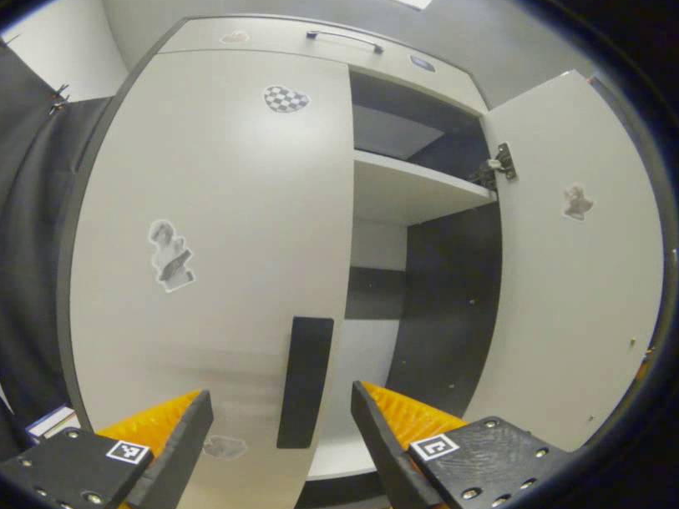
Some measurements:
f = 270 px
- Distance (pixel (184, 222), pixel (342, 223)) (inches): 6
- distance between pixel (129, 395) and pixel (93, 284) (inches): 5
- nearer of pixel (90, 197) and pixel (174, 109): pixel (90, 197)
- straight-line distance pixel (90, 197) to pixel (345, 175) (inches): 10
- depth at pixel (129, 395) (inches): 6
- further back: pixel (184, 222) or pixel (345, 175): pixel (345, 175)
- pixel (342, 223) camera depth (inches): 10
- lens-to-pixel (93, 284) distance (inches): 6
